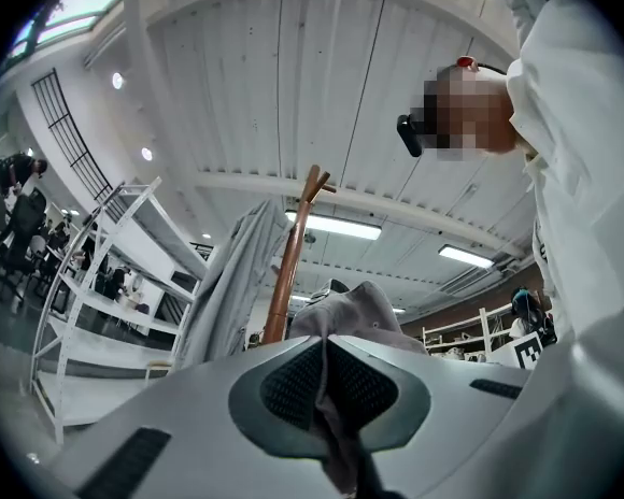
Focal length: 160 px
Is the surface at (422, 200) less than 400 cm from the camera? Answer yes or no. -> yes
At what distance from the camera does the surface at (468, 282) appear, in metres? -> 2.867 m
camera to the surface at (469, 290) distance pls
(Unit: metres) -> 3.137 m
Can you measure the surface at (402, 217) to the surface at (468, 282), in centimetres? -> 297.7 cm
